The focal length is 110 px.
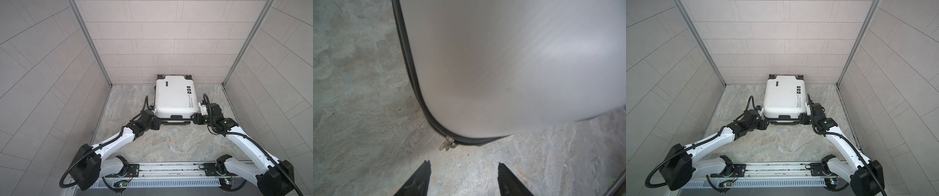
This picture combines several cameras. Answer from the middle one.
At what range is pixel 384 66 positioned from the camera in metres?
0.206

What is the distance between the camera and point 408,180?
69 millimetres

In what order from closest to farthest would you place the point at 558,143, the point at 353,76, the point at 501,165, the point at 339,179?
the point at 501,165, the point at 339,179, the point at 353,76, the point at 558,143

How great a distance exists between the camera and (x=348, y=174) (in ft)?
0.509

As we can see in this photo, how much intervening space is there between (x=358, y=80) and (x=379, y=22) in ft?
0.405

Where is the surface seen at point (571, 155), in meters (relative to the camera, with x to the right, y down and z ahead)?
(0.284, 0.126, 0.288)

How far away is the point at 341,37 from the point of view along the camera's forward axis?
19.8 cm

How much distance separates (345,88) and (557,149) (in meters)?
0.464

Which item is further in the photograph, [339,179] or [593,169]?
[593,169]

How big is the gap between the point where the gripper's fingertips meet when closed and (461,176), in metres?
0.124

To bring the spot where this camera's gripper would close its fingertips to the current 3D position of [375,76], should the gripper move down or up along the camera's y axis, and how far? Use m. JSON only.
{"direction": "up", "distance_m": 0.097}

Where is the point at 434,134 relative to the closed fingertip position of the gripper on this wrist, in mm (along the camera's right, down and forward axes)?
(-54, 1, 107)

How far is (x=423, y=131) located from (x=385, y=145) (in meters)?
0.060

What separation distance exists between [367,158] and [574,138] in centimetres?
48.0

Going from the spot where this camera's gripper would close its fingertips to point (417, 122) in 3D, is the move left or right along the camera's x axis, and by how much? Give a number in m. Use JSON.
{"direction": "left", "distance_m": 0.083}

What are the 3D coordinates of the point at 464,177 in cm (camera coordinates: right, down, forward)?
(0.1, 12.3, 19.8)

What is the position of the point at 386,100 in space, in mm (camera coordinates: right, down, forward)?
(-137, -5, 193)

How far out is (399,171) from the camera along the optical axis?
17.3 cm

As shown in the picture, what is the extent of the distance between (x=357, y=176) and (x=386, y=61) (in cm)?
18.2

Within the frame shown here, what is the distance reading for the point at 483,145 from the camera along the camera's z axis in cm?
22.4

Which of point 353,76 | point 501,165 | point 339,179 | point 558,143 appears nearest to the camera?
point 501,165

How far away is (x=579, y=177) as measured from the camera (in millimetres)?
277

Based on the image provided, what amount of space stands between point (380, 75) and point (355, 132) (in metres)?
0.097

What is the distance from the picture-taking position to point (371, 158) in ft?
0.547

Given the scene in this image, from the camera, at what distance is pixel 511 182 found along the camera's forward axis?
0.067 metres

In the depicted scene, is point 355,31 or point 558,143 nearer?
point 355,31

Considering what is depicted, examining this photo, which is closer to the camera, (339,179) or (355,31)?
(339,179)
